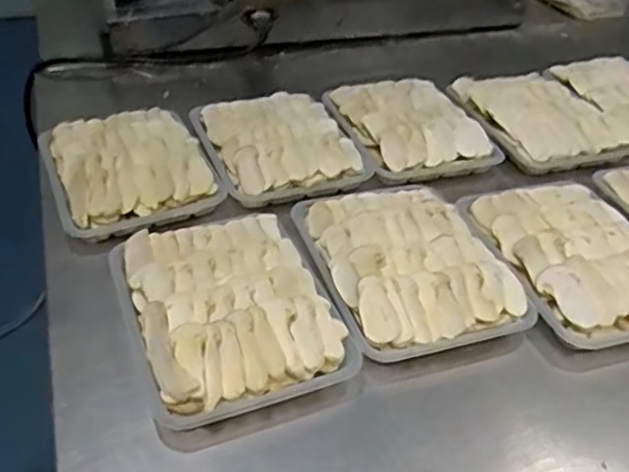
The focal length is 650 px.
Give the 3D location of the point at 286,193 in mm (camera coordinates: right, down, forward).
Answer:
(-25, -37, 574)

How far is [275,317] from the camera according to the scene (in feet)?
1.400

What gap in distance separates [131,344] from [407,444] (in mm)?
192

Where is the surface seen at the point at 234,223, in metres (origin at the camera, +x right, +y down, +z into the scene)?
(-0.064, -0.010, 0.521)

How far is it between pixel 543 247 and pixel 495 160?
0.157 meters

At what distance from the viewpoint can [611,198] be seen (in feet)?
1.954

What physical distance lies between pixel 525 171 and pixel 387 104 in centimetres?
15.7

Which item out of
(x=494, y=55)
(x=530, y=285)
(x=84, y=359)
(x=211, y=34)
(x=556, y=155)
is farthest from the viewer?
(x=494, y=55)

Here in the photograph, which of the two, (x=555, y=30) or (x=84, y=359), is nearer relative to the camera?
(x=84, y=359)

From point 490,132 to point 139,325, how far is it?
40.3 centimetres

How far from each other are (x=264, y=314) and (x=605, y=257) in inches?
10.57

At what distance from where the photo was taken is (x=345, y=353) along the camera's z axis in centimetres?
42.0

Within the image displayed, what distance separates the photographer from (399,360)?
437 mm

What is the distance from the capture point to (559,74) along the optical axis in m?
0.780

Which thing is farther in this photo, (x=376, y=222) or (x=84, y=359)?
(x=376, y=222)

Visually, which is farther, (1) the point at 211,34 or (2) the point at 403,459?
(1) the point at 211,34

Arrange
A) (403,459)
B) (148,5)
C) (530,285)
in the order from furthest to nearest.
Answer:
(148,5) > (530,285) > (403,459)

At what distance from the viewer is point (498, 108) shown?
0.696m

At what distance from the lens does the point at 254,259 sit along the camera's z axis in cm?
47.9

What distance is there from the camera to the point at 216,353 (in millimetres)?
405

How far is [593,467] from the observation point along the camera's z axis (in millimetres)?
387

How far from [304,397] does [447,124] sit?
34.3 cm

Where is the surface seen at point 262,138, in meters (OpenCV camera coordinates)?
(-0.048, -0.091, 0.606)
